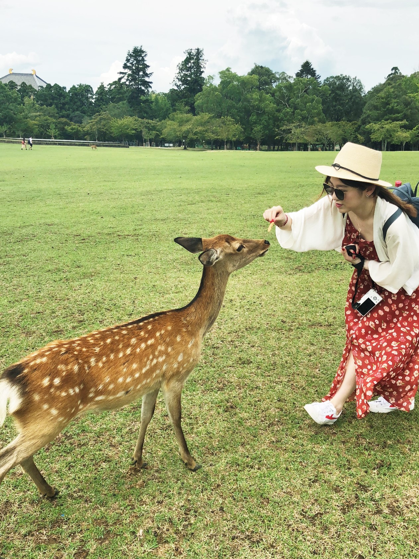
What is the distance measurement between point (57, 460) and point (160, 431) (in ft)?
2.24

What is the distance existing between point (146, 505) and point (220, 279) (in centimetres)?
142

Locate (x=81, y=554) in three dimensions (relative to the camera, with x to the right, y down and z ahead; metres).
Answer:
(-0.61, 1.31, 2.12)

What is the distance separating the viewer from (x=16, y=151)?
37.1 m

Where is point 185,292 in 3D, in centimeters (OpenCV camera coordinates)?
(-28, 16, 537)

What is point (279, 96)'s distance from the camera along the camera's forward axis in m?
71.7

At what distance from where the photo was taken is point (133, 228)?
8708mm

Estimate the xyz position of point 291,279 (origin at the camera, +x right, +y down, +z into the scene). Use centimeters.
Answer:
(106, 0, 594)

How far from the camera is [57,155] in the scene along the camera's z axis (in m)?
32.9

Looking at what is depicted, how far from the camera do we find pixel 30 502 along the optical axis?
2.42m

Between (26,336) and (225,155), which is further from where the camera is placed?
(225,155)

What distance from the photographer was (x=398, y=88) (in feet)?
211

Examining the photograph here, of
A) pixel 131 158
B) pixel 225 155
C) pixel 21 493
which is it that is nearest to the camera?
pixel 21 493

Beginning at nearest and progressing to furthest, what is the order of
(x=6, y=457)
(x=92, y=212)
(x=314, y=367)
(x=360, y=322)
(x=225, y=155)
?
(x=6, y=457) < (x=360, y=322) < (x=314, y=367) < (x=92, y=212) < (x=225, y=155)

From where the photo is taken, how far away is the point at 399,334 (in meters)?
2.86

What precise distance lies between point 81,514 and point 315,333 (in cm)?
274

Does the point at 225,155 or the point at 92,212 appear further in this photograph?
the point at 225,155

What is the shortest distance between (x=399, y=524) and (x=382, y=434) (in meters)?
0.75

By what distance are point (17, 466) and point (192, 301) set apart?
4.80 ft

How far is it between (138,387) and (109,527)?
2.35ft

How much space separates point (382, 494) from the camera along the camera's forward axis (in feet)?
8.15

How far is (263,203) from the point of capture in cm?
1114

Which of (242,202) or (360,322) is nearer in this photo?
(360,322)
